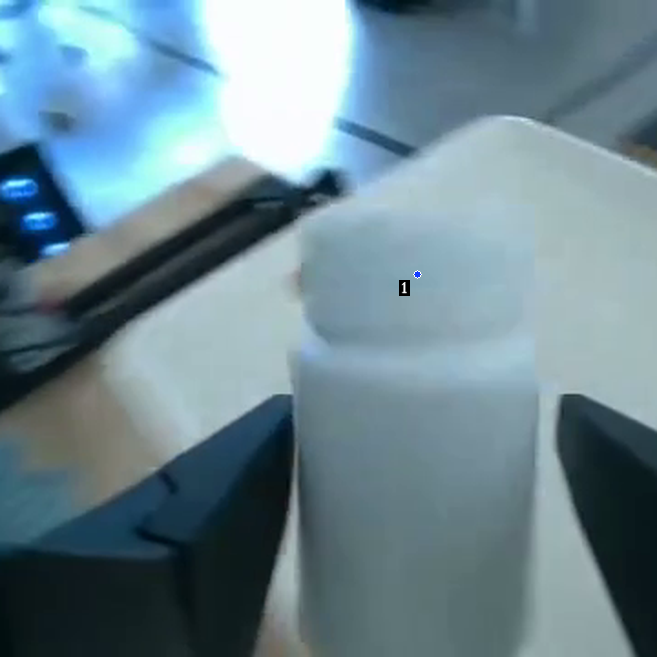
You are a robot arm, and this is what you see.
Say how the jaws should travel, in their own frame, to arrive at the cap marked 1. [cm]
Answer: The fingertips will meet the cap marked 1 after a gripper-frame move of 0.6 centimeters to the left, 3.3 centimeters up and 1.2 centimeters back.
